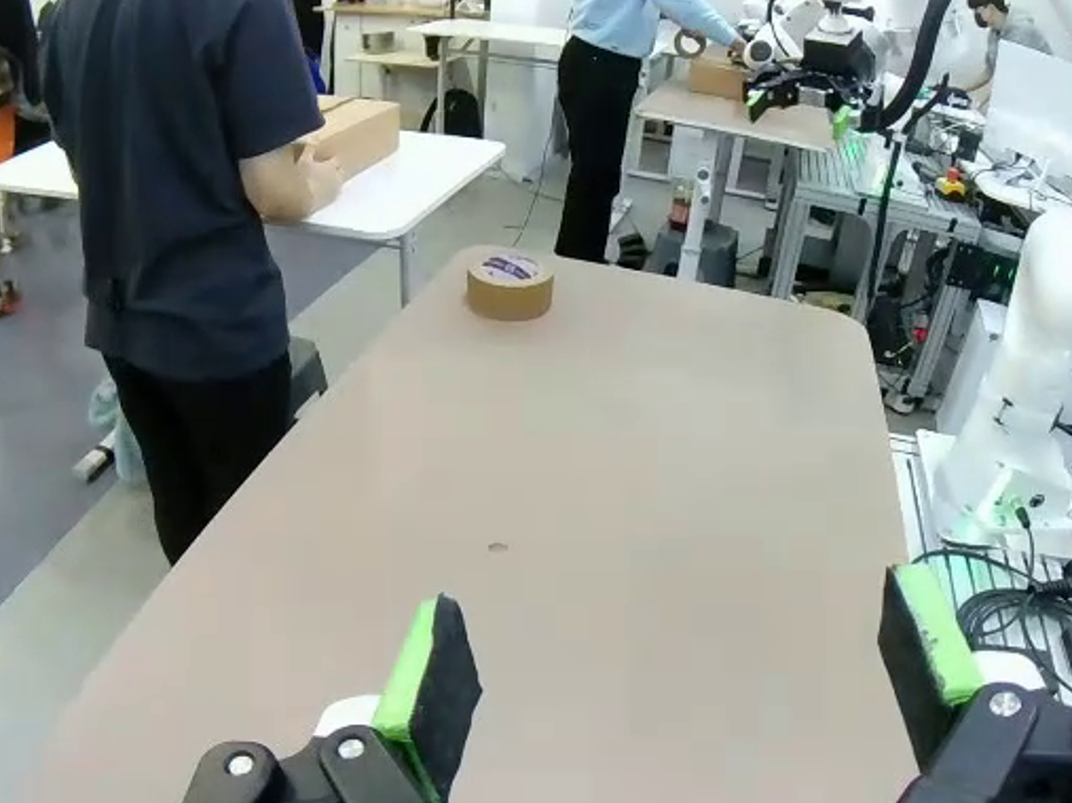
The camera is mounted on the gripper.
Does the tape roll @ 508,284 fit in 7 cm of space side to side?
no
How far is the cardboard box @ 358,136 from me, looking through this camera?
It's 130.9 cm away.
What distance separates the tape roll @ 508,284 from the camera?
Looks like 89.6 cm.
